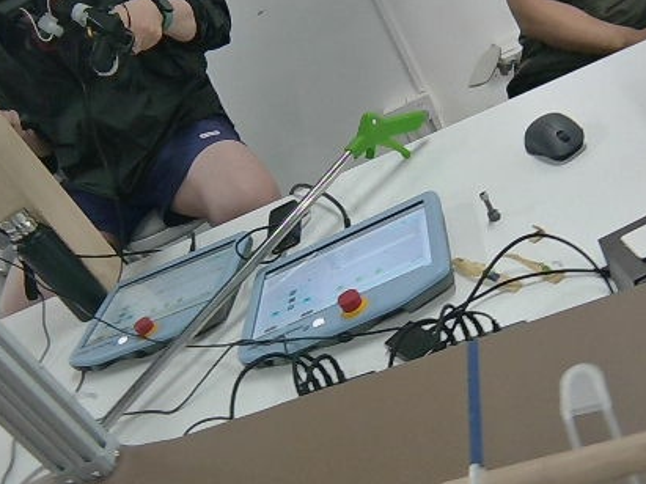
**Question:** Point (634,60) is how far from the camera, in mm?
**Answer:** It's roughly 1087mm from the lens.

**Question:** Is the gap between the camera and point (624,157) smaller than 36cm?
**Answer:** No

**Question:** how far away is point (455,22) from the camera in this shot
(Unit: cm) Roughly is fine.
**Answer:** Around 238cm.

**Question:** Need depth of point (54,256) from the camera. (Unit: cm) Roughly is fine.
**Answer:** Close to 132cm.

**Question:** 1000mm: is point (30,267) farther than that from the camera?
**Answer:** Yes

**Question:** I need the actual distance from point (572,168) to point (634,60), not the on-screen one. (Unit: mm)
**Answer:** They're about 279mm apart.

